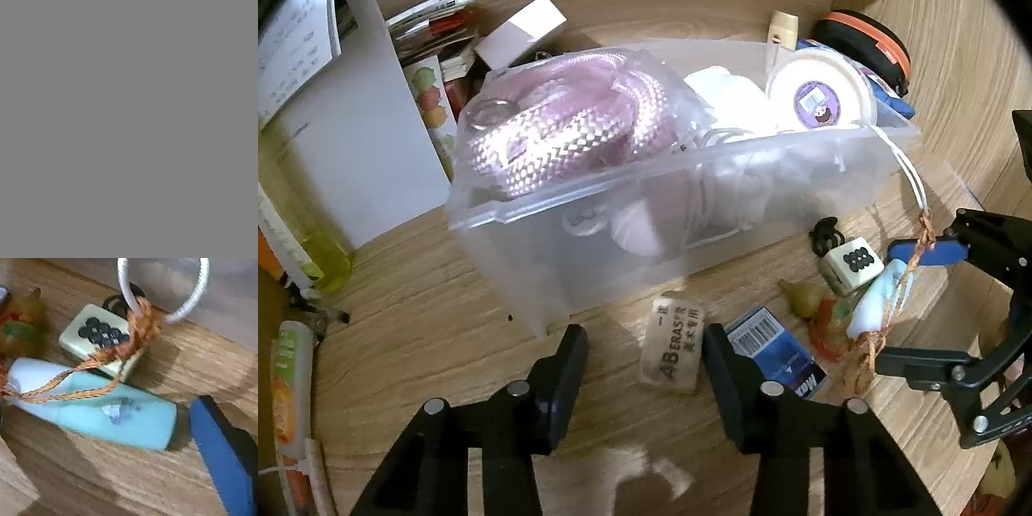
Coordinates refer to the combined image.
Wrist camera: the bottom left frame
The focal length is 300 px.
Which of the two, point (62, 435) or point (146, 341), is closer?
point (146, 341)

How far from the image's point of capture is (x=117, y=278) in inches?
5.79

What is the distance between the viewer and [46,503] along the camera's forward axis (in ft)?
0.361

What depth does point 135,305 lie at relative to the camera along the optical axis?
0.257 ft

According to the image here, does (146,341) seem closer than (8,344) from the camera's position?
Yes

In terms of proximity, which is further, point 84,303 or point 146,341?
point 84,303

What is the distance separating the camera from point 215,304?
0.128m

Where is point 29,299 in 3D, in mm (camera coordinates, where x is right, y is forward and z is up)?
(-49, 134, 42)

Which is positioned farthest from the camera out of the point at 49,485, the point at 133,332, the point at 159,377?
the point at 159,377

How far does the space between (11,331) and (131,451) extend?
74 millimetres

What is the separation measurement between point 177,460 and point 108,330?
63 millimetres

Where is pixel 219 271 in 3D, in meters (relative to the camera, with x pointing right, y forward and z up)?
(0.037, 0.109, 0.045)

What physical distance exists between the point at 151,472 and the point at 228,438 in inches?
1.57

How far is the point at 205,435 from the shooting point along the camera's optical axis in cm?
10.6

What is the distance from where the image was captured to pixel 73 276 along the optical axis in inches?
6.27

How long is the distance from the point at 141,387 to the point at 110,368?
0.021 metres

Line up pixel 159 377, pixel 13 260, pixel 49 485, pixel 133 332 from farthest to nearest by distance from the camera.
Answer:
pixel 13 260
pixel 159 377
pixel 49 485
pixel 133 332

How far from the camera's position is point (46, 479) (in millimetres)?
114

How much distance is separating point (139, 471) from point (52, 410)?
43 mm

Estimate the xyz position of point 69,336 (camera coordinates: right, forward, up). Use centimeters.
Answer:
(-2.5, 12.4, 2.2)

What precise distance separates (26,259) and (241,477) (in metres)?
0.166

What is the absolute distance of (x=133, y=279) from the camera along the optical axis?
141 millimetres

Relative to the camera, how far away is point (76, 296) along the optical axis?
0.503 feet
